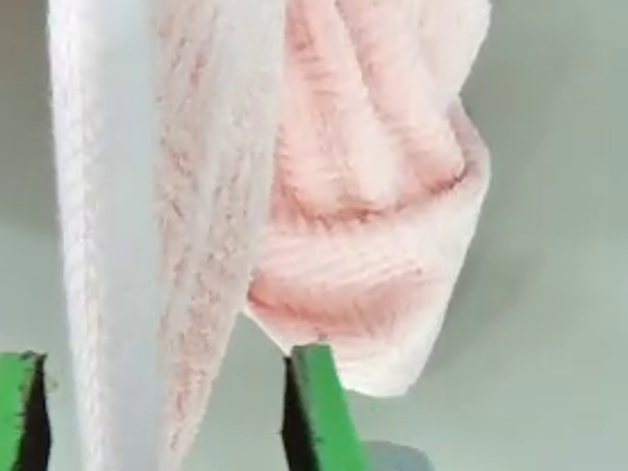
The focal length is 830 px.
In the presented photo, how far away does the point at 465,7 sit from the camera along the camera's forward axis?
41.5 cm

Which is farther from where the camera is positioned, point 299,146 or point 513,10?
point 513,10

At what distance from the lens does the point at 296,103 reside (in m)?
0.389

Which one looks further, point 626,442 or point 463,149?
point 626,442

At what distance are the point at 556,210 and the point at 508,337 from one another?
90mm

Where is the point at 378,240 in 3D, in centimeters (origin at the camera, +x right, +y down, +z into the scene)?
(3.2, 0.2, 40.8)

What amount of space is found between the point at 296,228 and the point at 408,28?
4.40 inches

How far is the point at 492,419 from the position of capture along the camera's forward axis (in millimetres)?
554

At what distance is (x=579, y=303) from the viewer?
0.522m

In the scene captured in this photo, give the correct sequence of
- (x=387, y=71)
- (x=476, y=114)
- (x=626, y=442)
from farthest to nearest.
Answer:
(x=626, y=442) → (x=476, y=114) → (x=387, y=71)

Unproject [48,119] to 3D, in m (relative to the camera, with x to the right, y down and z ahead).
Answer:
(-0.172, -0.075, 0.517)

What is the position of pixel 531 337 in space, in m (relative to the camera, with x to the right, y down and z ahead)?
(0.144, 0.068, 0.532)

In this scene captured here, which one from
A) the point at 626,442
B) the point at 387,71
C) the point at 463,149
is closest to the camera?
the point at 387,71

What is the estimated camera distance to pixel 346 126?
388mm

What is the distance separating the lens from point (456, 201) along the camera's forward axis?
418 mm

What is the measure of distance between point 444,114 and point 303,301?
11.9cm

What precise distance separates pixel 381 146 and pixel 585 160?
0.166 meters

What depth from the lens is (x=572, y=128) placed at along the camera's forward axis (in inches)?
19.19

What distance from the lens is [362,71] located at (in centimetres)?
38.9

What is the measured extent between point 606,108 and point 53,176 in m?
0.357

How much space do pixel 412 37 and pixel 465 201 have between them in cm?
8.9

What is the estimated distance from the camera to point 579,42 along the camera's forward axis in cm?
47.0
